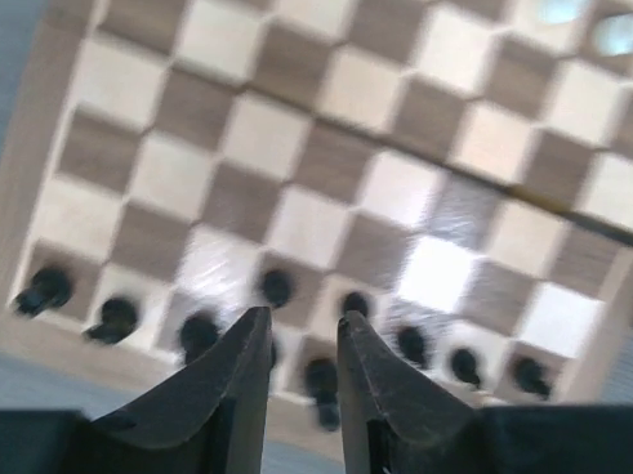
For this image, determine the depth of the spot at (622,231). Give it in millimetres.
Around 251 mm
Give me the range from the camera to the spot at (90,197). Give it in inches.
Around 9.2 in
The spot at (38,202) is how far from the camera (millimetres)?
Around 232 mm
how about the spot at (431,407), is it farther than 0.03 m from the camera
Yes
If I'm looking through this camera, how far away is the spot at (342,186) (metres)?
Around 0.238 m
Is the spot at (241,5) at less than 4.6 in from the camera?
No
